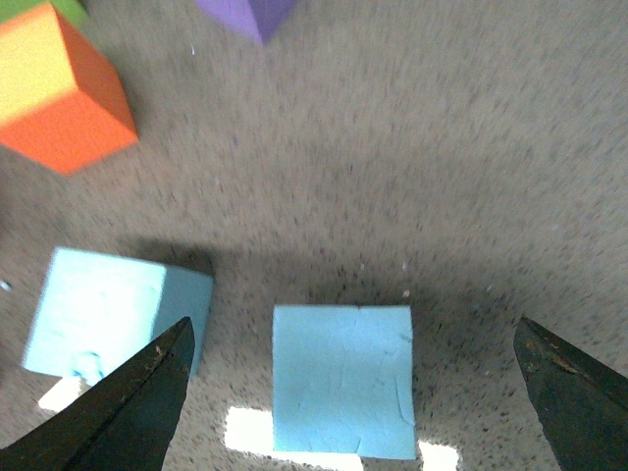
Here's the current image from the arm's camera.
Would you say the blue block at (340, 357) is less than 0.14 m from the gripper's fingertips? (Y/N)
Y
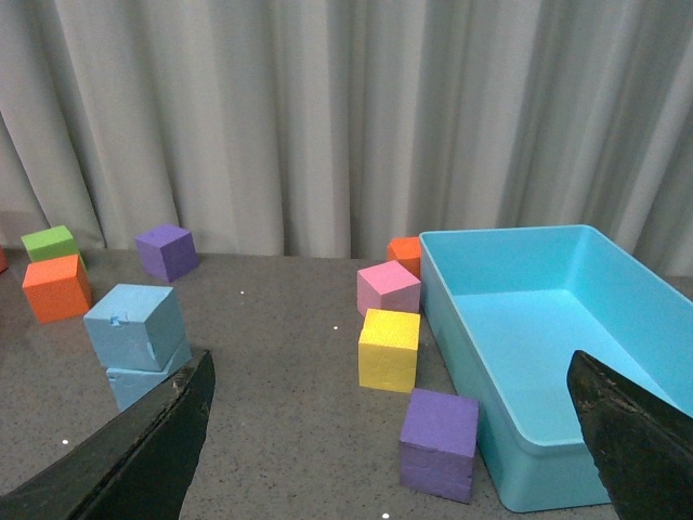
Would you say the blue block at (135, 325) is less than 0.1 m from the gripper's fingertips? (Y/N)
N
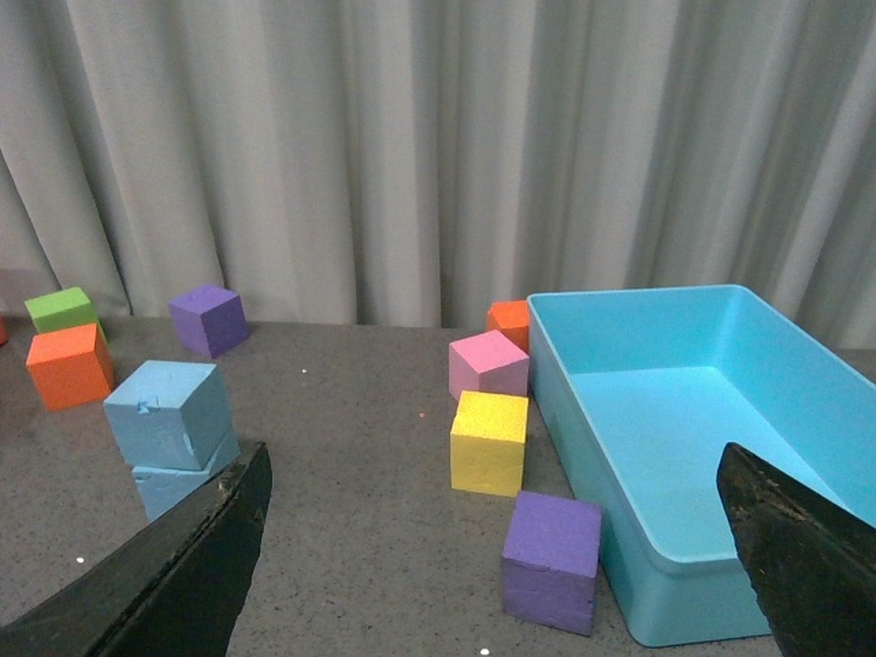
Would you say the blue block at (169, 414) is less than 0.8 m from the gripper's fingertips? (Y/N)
Y
